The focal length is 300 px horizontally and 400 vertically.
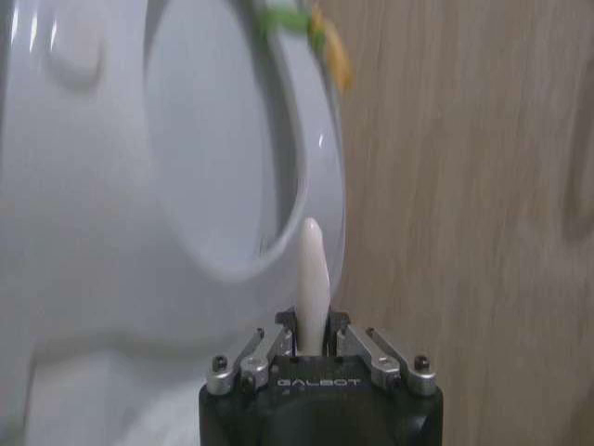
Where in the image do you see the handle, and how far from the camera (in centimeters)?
[313,273], 18.7 centimeters

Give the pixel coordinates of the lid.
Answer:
(111, 186)

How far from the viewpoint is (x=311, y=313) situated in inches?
7.30

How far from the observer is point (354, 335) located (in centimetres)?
16.4
